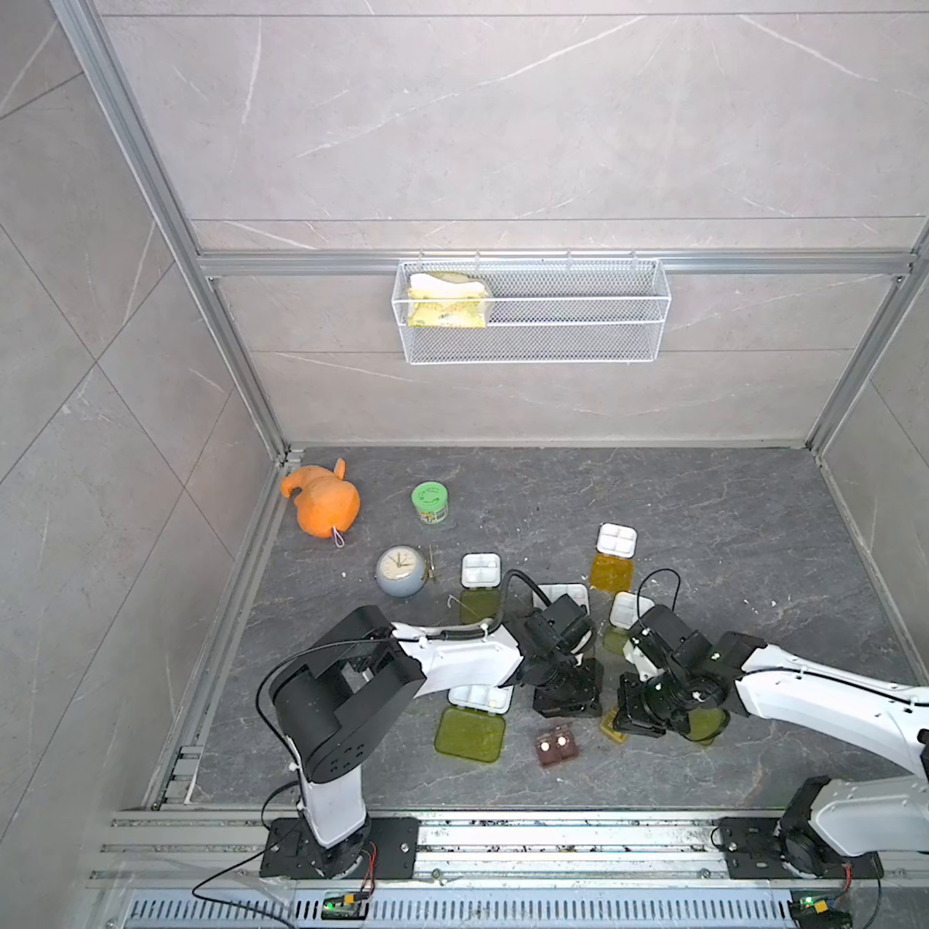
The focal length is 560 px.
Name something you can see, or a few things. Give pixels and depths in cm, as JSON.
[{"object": "aluminium base rail", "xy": [680, 858], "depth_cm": 74.7}, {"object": "amber pillbox at back", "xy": [611, 567], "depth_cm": 104.0}, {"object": "green lidded round jar", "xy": [430, 498], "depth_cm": 107.8}, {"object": "orange plush toy", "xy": [327, 502], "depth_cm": 103.0}]
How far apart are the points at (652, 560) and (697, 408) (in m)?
0.368
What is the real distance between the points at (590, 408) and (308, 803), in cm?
88.1
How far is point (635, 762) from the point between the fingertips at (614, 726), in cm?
6.1
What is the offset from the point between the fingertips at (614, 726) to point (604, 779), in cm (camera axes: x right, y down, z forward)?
-1.7, 7.0, -1.5
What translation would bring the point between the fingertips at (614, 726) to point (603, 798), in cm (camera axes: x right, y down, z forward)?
-2.0, 8.9, -3.0
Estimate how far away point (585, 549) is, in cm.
106.2
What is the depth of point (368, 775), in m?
0.818
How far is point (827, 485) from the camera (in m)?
1.228
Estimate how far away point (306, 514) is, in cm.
103.1
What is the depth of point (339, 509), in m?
1.032
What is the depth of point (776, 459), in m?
1.213
